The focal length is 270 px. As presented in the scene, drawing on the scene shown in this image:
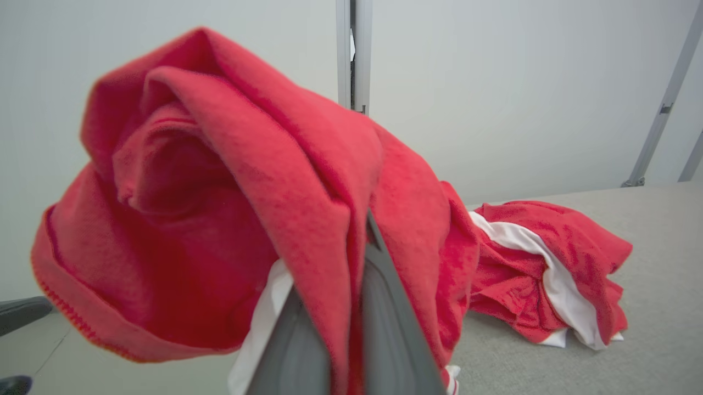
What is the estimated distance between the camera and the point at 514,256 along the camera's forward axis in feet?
0.822

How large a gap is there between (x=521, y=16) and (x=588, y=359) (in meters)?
0.750

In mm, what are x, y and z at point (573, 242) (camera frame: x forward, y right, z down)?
(220, 189, 40)

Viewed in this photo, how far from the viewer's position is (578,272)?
0.215 m

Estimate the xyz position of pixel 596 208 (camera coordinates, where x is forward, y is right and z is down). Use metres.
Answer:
(0.455, 0.435, 0.024)

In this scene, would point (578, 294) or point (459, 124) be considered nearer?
point (578, 294)

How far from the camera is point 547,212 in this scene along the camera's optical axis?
0.250m

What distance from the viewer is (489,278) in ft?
0.834

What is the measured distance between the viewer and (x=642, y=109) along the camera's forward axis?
87.1cm

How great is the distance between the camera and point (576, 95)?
2.545 ft

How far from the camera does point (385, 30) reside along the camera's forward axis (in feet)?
1.937

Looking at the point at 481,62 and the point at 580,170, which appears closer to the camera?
the point at 481,62

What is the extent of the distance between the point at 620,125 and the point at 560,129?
0.930 feet

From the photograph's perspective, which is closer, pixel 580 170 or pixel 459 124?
pixel 459 124

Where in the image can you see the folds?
(219, 191)

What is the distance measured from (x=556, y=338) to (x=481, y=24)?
681 millimetres

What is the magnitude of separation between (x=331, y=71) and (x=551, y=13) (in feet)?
1.909

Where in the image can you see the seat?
(658, 231)

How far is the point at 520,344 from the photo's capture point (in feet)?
0.771
